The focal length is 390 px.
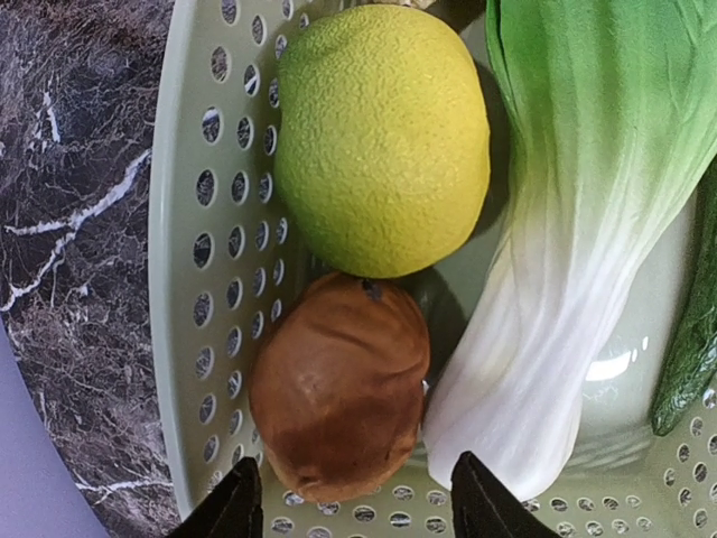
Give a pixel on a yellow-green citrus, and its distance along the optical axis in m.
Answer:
(381, 135), 0.073 m

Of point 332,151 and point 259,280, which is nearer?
point 332,151

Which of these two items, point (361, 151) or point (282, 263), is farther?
point (282, 263)

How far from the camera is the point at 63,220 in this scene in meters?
0.181

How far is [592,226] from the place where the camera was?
3.15 inches

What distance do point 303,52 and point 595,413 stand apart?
18.0 centimetres

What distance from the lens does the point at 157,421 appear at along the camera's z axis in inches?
7.67

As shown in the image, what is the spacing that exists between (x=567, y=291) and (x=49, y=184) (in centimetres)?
25.9

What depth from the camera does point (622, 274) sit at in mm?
84

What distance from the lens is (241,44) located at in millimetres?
83

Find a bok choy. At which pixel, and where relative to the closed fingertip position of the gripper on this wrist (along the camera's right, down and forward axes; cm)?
(583, 224), offset (5.4, -6.5, -1.2)

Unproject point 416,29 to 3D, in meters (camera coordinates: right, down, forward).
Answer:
(0.015, -0.055, 0.075)

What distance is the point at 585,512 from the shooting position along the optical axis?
0.125 metres

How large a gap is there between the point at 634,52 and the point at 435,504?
0.550 ft

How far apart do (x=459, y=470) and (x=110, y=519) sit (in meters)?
0.323

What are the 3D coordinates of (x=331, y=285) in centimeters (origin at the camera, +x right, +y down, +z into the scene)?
(-0.5, 0.4, 10.8)

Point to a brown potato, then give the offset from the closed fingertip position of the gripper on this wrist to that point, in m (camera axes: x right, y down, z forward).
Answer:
(342, 387), offset (-0.004, -0.024, 0.004)

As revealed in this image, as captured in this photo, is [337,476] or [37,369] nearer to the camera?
[337,476]

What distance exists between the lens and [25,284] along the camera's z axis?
20.0 centimetres

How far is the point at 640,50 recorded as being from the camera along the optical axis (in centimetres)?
6.1
